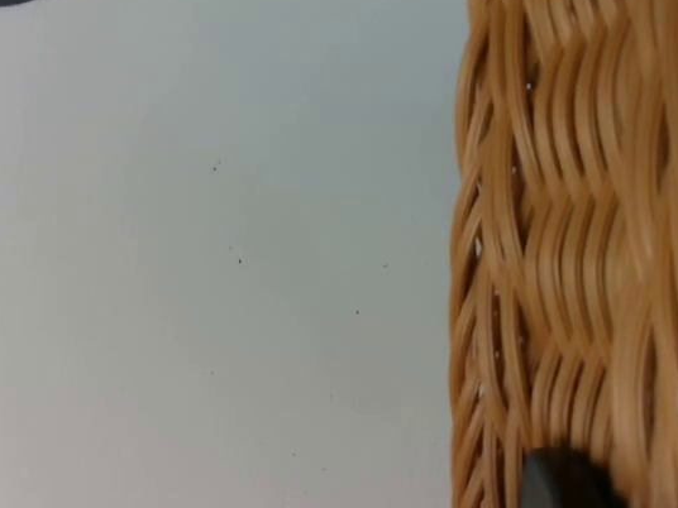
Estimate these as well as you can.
I'd like the distance from the camera to the spot at (521, 459).
12.4cm
From the camera's point of view, is the spot at (673, 300) or the spot at (32, 459) farther away?
The spot at (32, 459)
Compute the depth of the spot at (344, 231) in camera coordinates.
32.2cm
Estimate how far from the lens the spot at (672, 321) is.
9.3cm
How far off is the spot at (266, 406) from whoever took this picture?
29.2cm
How far does the camera sit from the spot at (211, 58)?
33.7cm
